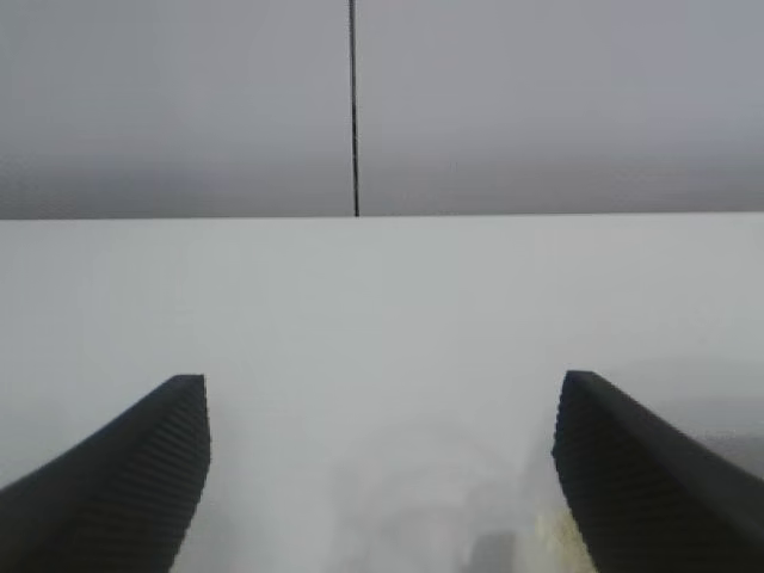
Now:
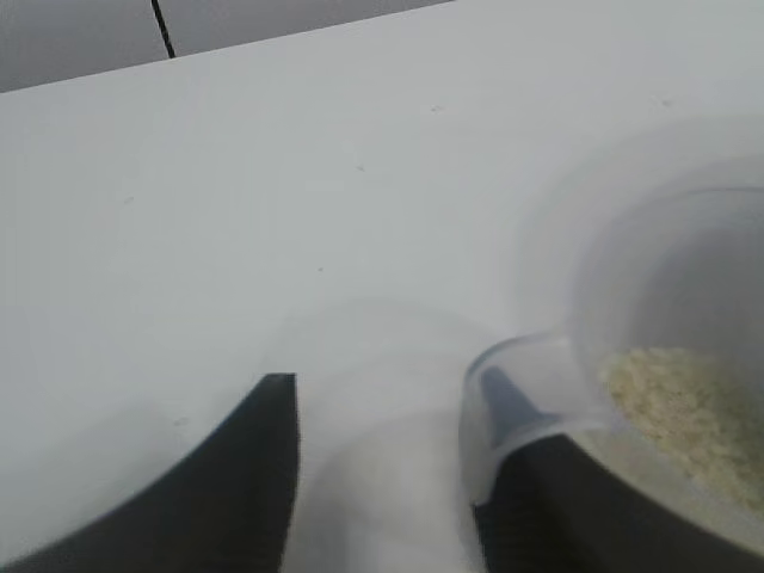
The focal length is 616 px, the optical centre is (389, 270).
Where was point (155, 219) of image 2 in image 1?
[323, 331]
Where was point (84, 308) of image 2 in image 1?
[268, 380]
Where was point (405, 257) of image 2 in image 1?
[475, 401]
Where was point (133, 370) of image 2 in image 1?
[287, 429]
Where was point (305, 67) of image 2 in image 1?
[449, 241]
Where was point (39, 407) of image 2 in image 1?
[231, 436]
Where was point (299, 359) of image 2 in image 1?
[387, 451]
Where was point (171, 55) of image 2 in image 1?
[361, 203]
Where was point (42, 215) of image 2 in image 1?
[256, 311]
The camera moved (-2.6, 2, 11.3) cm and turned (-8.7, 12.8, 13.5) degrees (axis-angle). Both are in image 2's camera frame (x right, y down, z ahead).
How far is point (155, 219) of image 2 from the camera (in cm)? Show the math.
In image 1: (323, 331)
Lens distortion: small
With the camera's turn undone = (323, 331) rotated by (8.7, -12.8, -13.5) degrees = (186, 269)
Parallax in y = 269 − 219 = 50 px
Pixels from centre = 269 − 270 = -1 px
Depth = (focal length × move down − pixels from centre × move ahead) / parallax = (616 × 2 − (-1) × 11.3) / 50 = (1232 − (-11.3)) / 50 = 1243.3 / 50 = 24.9 cm
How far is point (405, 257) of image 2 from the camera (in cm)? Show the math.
In image 1: (475, 401)
Lens distortion: small
With the camera's turn undone = (475, 401) rotated by (8.7, -12.8, -13.5) degrees = (354, 298)
Parallax in x = 354 − 405 = -51 px
Pixels from centre = 354 − 389 = -35 px
Depth = (focal length × move right − pixels from centre × move ahead) / parallax = (616 × (-2.6) − (-35) × 11.3) / (-51) = (-1601.6 − (-395.5)) / (-51) = -1206.1 / (-51) = 23.6 cm
